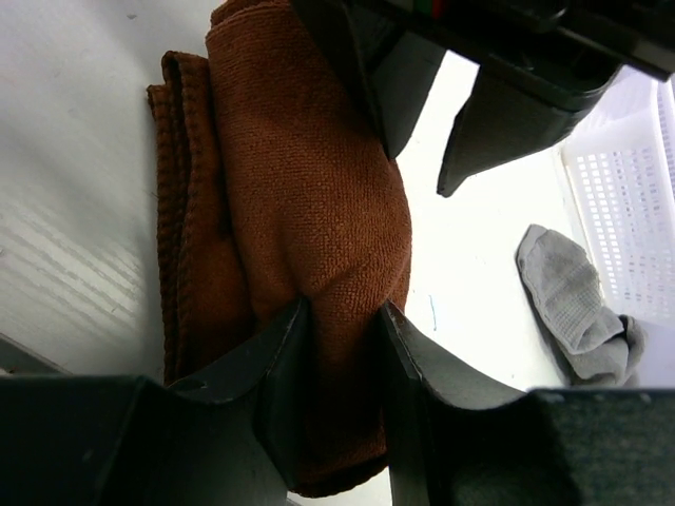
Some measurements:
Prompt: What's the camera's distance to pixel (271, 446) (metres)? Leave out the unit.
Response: 0.079

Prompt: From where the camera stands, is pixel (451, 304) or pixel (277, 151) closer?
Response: pixel (277, 151)

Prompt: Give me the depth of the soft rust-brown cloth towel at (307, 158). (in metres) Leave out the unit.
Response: 0.136

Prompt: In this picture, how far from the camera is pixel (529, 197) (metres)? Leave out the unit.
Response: 0.427

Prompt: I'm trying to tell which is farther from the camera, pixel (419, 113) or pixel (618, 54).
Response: pixel (419, 113)

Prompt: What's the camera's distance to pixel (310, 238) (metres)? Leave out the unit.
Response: 0.134

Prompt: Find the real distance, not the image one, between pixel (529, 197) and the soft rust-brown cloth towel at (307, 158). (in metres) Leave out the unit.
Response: 0.355

